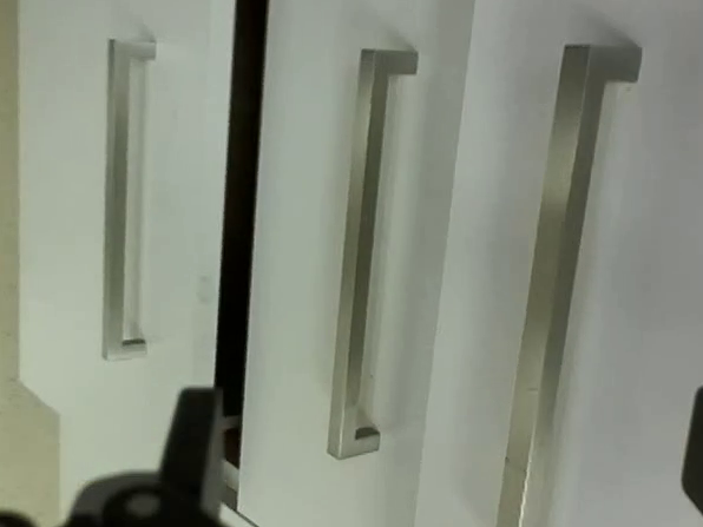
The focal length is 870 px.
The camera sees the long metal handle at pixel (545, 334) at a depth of 36.0 cm.
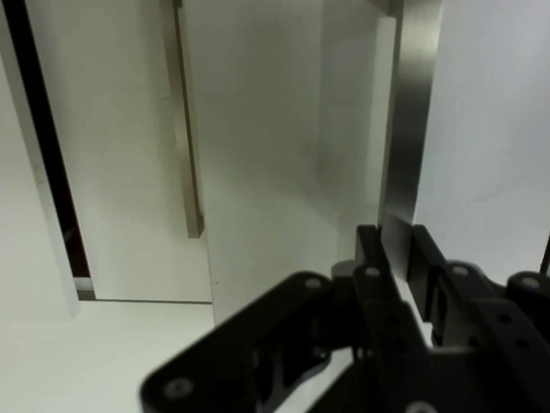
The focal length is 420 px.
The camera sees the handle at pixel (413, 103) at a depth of 14.7 cm.
